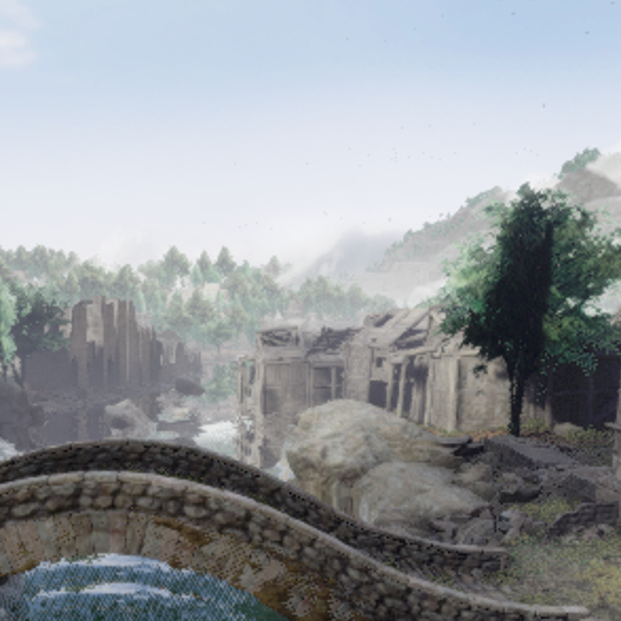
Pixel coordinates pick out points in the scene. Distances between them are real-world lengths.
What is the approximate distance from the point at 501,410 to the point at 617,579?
94.9 ft

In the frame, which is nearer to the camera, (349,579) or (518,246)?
(349,579)

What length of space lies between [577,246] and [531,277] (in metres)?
2.55

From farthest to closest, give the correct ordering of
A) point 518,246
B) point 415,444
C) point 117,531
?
point 518,246
point 415,444
point 117,531

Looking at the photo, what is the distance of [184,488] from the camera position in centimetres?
1297

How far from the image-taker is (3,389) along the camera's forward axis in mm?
50993

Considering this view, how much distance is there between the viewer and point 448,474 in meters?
28.5

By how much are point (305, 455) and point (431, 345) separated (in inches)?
893

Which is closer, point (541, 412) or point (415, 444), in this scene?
point (415, 444)

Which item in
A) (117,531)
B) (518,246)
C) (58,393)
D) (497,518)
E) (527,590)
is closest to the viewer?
(117,531)

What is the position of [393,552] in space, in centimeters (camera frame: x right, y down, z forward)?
(219, 654, 1764)

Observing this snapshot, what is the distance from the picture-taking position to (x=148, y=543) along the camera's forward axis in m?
12.8

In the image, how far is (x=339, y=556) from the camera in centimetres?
1357

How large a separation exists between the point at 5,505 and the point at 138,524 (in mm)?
2680

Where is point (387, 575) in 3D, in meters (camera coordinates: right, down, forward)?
(1.59, 5.59, 13.68)

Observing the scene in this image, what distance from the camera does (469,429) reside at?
146 ft

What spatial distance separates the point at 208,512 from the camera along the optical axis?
13.1 meters

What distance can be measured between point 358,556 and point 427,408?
119ft

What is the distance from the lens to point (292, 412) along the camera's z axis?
75144 mm

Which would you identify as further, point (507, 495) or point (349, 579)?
point (507, 495)

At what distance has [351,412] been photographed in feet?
146

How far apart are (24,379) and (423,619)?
65.7 metres

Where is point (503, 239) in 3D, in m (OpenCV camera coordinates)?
(9.17, -3.04, 35.47)
